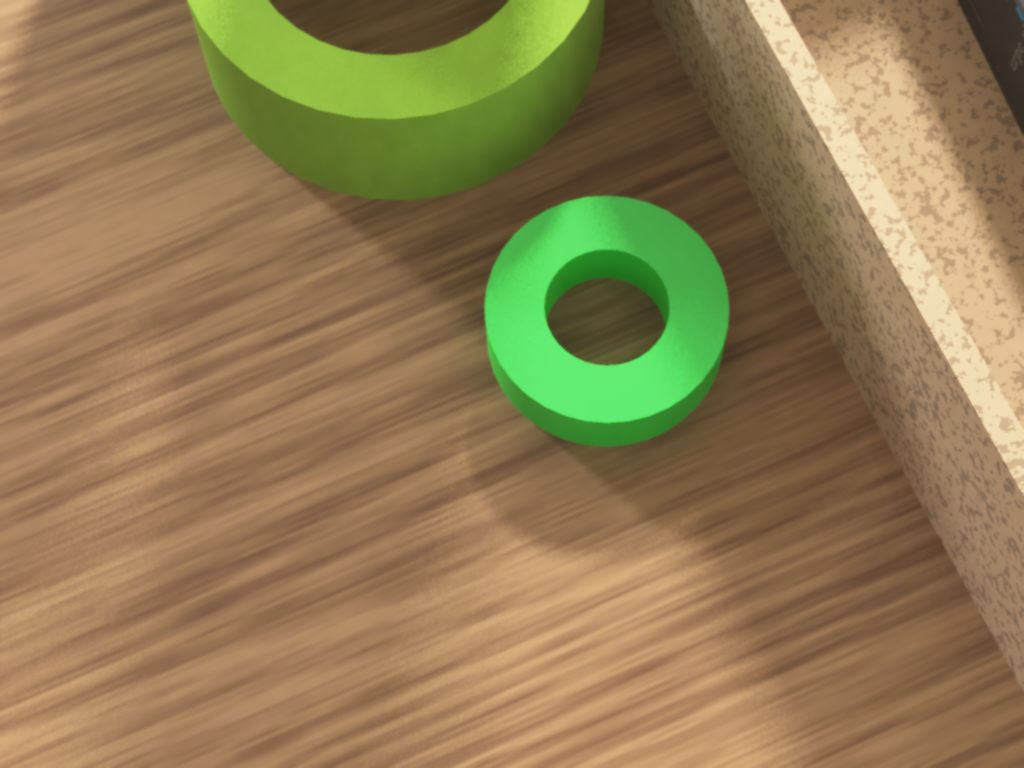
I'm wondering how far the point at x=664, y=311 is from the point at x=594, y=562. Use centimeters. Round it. 7 cm
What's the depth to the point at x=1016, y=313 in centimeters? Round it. 58 cm
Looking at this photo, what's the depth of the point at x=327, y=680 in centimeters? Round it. 56 cm
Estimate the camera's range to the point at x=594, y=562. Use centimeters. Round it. 56 cm
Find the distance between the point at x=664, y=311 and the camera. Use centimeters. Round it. 58 cm
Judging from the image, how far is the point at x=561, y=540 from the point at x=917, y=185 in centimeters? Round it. 14 cm
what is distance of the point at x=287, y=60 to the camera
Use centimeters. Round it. 56 cm
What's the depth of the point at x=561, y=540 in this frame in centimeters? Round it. 57 cm
